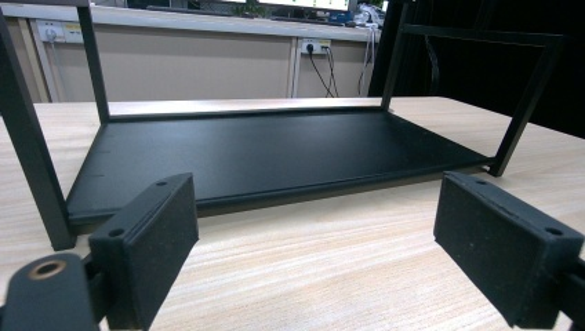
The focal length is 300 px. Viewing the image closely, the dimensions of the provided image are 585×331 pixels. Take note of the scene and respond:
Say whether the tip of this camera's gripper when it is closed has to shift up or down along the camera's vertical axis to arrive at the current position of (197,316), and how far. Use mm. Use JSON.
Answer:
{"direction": "down", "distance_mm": 71}

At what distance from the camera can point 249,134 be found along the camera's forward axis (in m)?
0.357

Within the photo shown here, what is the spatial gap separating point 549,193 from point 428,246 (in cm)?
20.7

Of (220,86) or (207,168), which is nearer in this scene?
(207,168)

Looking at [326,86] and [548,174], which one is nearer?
[548,174]

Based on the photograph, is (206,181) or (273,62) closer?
(206,181)

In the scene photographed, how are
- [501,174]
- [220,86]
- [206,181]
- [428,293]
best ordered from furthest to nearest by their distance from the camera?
[220,86] → [501,174] → [206,181] → [428,293]

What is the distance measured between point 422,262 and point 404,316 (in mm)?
52

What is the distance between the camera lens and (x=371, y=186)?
28.5cm

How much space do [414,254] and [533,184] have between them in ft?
0.782

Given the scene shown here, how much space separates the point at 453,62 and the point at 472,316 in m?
1.268

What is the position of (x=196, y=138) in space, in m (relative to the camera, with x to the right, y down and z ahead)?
(-0.107, -0.031, 0.337)

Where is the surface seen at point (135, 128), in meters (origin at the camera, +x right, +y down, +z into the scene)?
(-0.181, -0.044, 0.347)

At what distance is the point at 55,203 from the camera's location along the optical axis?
0.172 m

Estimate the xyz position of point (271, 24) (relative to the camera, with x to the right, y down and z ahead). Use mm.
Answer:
(-100, -680, 1428)

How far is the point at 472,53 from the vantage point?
1.126m

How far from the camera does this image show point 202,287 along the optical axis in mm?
172

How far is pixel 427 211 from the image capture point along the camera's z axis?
0.269 m

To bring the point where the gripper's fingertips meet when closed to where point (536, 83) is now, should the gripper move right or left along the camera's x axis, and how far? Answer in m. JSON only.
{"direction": "right", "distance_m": 0.203}

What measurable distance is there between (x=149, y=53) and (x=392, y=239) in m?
1.386

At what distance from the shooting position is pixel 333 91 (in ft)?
5.542

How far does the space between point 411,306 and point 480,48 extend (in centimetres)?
122.4

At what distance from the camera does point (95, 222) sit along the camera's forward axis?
19.6cm

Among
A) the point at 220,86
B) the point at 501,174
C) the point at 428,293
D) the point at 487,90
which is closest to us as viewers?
the point at 428,293

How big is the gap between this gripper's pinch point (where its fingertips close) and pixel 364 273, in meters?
0.107

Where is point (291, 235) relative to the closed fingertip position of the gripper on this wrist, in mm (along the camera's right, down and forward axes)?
(-10, 43, 109)

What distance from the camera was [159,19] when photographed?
123.0 cm
